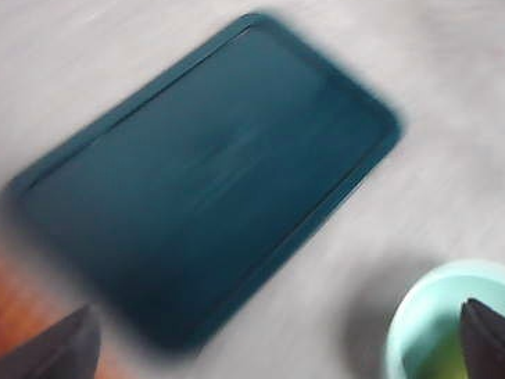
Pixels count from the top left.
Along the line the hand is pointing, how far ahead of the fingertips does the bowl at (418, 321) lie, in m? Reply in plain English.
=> About 0.242 meters along the axis.
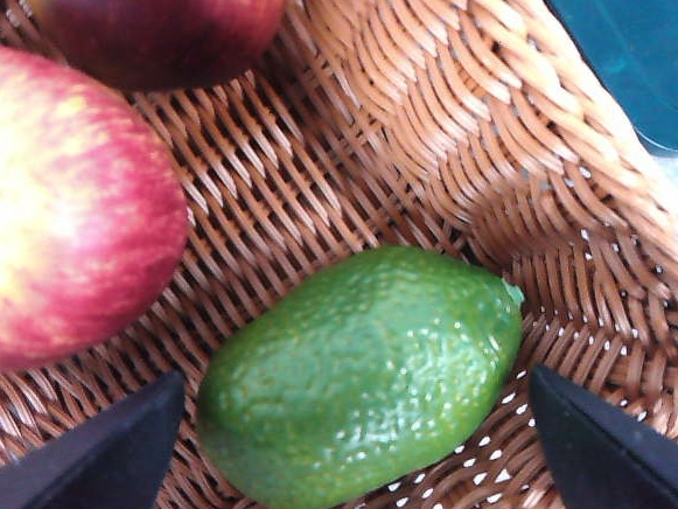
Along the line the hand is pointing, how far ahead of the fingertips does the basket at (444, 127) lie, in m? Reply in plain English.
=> About 0.036 meters along the axis.
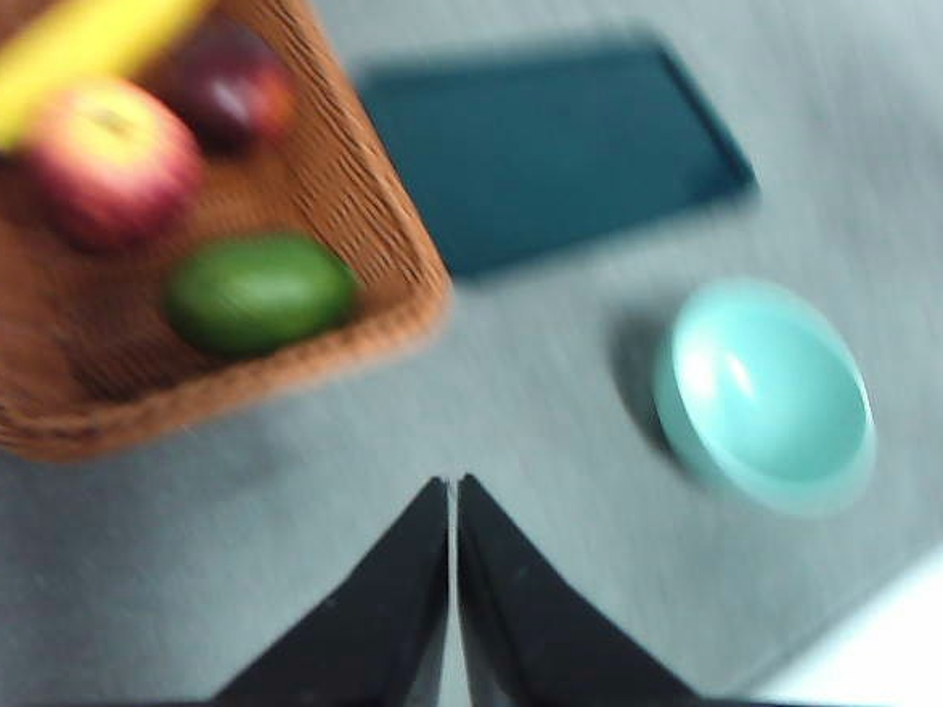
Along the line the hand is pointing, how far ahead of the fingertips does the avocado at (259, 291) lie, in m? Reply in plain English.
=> About 0.198 meters along the axis.
